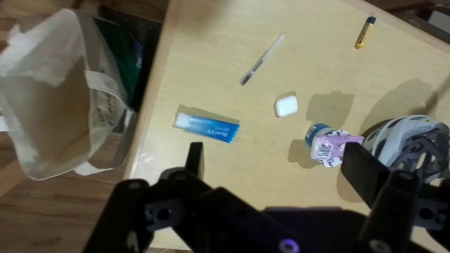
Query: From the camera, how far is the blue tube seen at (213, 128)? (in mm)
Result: The camera is separated from the blue tube seen at (213, 128) by 587 millimeters.
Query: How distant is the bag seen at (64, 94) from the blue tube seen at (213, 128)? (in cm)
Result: Going straight from the blue tube seen at (213, 128) to the bag seen at (64, 94) covers 43.2 centimeters.
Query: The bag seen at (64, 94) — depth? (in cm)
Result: The bag seen at (64, 94) is at a depth of 69.9 centimeters.
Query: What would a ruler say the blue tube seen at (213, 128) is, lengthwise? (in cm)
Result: The span of the blue tube seen at (213, 128) along its longest direction is 14.4 centimeters.
